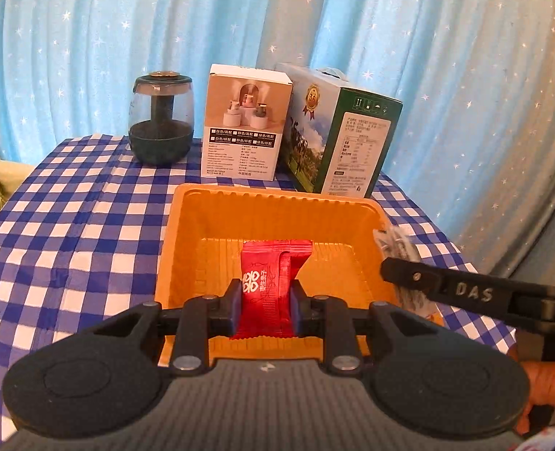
Quick one: the blue-and-white checked tablecloth near (x=74, y=222) or the red snack packet near (x=270, y=277), which is farther out from the camera?
the blue-and-white checked tablecloth

Would you say the orange plastic tray near (x=187, y=222) sits under 15 centimetres away from the camera? True or false?
false

Could you tell me how far apart the red snack packet near (x=270, y=277) and the white humidifier box near (x=246, y=119) really are? Roughly is fine. Write numbers in words.
thirty-four centimetres

Tell me the distance from the viewpoint to the white humidifier box near (x=246, y=119). Roughly is fine. Write numbers in words.
forty-one centimetres

